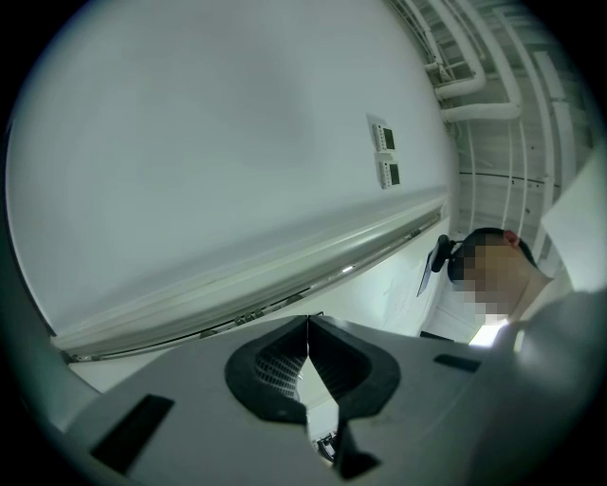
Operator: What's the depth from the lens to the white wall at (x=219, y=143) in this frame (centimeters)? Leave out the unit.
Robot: 21
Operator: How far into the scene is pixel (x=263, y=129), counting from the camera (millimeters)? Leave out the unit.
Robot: 231
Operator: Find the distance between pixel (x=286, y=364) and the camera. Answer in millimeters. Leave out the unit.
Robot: 80
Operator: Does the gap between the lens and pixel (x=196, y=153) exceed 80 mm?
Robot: yes
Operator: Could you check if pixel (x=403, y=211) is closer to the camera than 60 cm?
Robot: yes
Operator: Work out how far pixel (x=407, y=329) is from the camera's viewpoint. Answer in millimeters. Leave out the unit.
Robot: 800
